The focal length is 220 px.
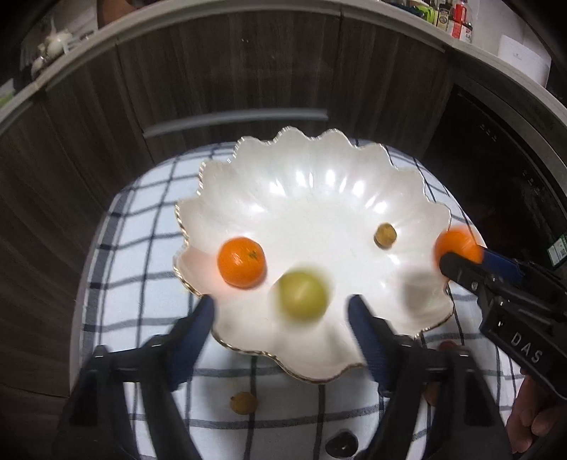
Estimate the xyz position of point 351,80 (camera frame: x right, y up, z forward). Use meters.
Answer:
(0.198, 0.458, 0.470)

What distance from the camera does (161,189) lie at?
0.287 m

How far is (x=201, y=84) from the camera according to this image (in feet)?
1.472

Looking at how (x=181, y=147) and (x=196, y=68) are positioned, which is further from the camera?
(x=181, y=147)

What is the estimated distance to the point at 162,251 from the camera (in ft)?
0.762

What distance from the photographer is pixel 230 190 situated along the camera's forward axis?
0.794ft

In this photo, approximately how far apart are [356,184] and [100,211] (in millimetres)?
1056

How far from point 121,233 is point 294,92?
550 millimetres

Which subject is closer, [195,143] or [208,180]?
[208,180]

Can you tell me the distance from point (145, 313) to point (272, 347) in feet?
0.478

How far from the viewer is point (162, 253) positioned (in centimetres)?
23.0

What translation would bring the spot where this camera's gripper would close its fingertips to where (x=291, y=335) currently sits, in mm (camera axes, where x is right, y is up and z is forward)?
(9, -46, 42)

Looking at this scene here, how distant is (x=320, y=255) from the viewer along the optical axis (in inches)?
9.23

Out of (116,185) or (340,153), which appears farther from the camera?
(116,185)

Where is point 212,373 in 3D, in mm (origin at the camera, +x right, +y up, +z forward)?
(-63, -122, 166)

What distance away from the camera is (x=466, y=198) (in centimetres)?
48.7

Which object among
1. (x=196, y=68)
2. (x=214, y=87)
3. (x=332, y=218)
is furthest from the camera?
(x=214, y=87)

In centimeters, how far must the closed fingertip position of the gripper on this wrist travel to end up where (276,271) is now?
9.2

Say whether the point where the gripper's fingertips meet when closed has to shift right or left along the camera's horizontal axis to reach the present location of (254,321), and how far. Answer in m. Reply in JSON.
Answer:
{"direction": "left", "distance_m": 0.022}

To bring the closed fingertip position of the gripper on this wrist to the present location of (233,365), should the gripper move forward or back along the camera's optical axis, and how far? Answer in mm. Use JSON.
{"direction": "forward", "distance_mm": 43}

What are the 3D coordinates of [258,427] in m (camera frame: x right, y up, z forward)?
(-0.020, -0.166, 0.140)

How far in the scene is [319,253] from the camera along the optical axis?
0.236 meters

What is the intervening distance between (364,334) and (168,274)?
20.9 cm

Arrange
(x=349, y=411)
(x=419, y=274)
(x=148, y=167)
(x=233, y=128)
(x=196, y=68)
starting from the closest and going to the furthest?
(x=349, y=411), (x=419, y=274), (x=196, y=68), (x=233, y=128), (x=148, y=167)

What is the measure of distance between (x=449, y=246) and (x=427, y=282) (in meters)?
0.078

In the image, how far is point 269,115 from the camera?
559 mm

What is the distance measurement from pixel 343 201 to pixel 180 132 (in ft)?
1.840
